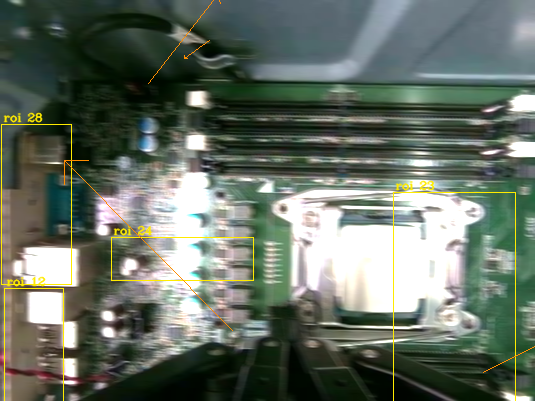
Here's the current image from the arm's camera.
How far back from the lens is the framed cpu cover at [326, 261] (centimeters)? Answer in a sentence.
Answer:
It's 16.0 centimeters away.
